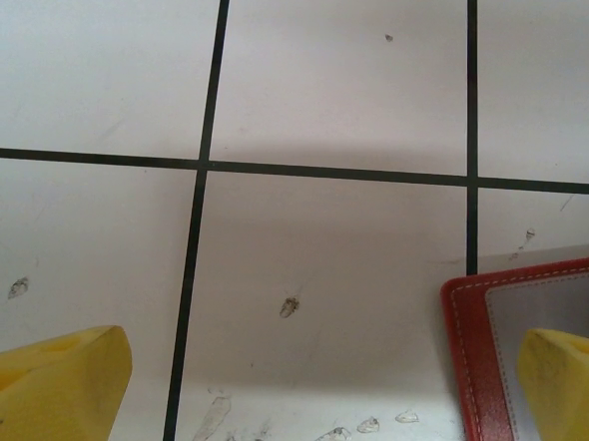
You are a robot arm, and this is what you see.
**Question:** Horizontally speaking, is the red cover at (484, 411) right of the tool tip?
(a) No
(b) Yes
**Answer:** b

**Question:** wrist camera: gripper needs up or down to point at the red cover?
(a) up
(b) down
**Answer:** b

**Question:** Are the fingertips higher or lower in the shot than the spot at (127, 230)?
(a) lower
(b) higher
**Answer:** a

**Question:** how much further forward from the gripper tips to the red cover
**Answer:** 1.6 centimeters

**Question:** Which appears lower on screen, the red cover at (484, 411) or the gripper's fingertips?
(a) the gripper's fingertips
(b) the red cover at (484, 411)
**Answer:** b

